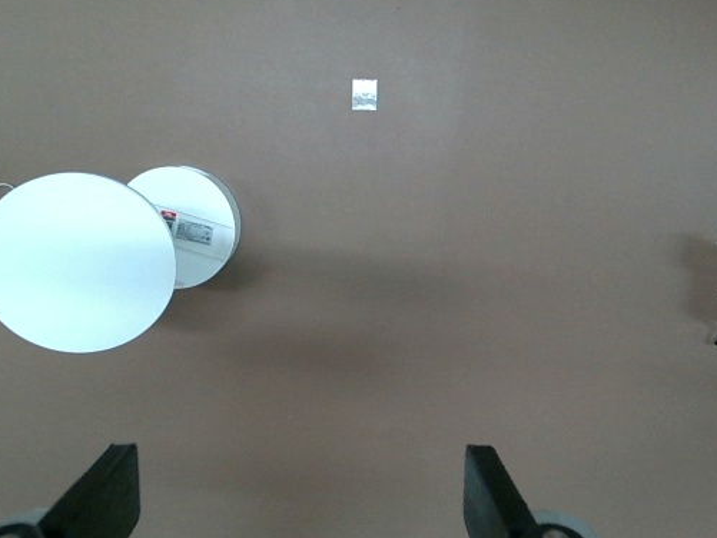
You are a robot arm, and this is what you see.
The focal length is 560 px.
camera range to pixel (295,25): 51.7 centimetres
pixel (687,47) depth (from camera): 54.8 centimetres
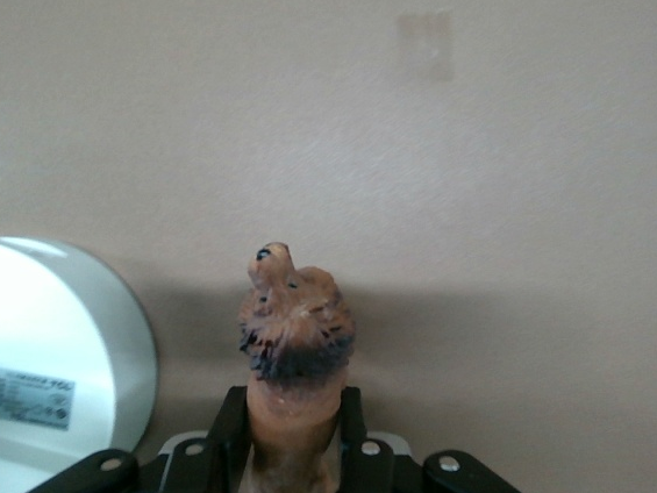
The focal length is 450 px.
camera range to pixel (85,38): 19.0 centimetres
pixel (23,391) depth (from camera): 16.7 centimetres
